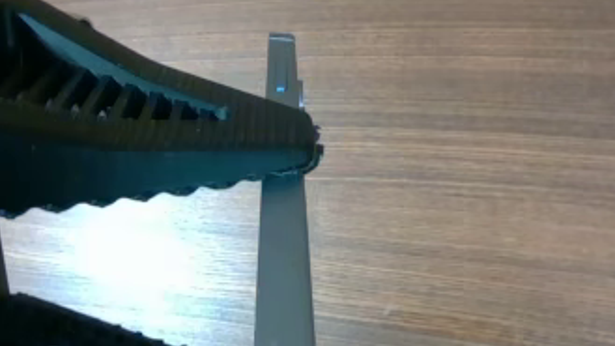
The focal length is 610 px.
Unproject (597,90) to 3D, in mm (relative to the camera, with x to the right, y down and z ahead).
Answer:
(217, -61, 466)

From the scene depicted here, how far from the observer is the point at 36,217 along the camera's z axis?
53.2 centimetres

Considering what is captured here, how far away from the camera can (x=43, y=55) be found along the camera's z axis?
0.381ft

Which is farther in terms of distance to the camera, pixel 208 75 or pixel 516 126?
pixel 208 75

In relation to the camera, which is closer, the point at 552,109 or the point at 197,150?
the point at 197,150

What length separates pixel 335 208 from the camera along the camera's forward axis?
1.562 ft

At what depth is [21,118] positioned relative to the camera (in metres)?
0.086

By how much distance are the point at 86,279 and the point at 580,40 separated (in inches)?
17.40

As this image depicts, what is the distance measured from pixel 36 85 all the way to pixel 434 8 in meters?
0.458

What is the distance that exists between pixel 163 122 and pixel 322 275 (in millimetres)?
372

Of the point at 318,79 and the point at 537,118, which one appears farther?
the point at 318,79

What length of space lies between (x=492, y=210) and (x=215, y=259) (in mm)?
215

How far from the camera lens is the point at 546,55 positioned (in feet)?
1.589

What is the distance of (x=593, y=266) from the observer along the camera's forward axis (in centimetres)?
42.2

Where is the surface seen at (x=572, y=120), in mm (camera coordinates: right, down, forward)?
(197, -39, 461)

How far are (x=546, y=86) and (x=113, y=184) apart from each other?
1.449 feet

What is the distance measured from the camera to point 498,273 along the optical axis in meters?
0.434

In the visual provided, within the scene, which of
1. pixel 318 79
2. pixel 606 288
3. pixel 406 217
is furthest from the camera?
pixel 318 79

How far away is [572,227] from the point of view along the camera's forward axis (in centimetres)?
43.4

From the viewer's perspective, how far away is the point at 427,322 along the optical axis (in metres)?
0.431

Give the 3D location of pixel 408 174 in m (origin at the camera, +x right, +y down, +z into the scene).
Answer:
(0.077, 0.002, 0.473)

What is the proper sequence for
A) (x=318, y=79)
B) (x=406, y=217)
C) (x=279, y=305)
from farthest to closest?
(x=318, y=79), (x=406, y=217), (x=279, y=305)
